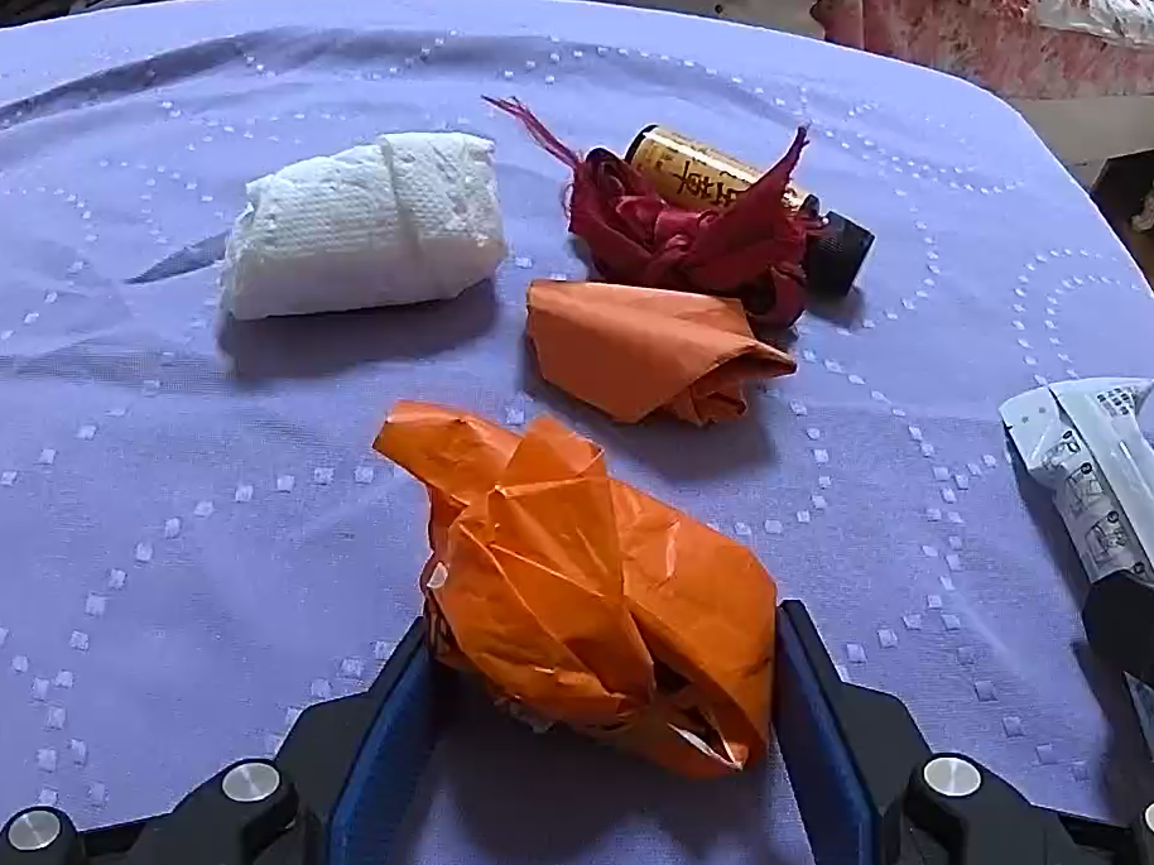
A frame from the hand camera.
the crumpled orange bag width estimate: 4 cm
max dimension of the crumpled orange bag: 6 cm
the folded orange paper estimated length: 5 cm
farthest of the crumpled orange bag and the white paper wad: the white paper wad
true distance the crumpled orange bag at (596, 590) to the white paper wad at (371, 225): 10 cm
